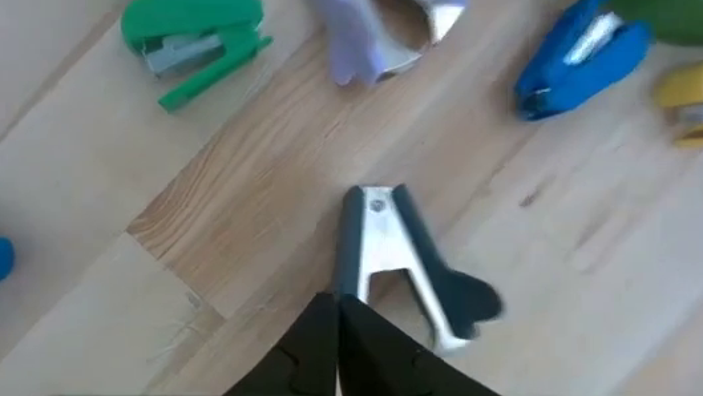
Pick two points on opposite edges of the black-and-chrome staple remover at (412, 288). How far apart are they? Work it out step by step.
Real span ≈ 5.6 cm
Endpoints: (343, 209), (462, 346)
Span in the image = √((462 − 343)² + (346 − 209)²) = 181 px
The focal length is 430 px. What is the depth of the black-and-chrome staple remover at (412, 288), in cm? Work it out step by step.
Depth = focal length × real span / span in the image = 430 × 5.6 / 181 = 13.3 cm
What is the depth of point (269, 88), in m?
0.136
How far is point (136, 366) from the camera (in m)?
0.140
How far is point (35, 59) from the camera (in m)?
0.126
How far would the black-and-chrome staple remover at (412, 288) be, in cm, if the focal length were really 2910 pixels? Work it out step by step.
Depth = focal length × real span / span in the image = 2910 × 5.6 / 181 = 90.0 cm
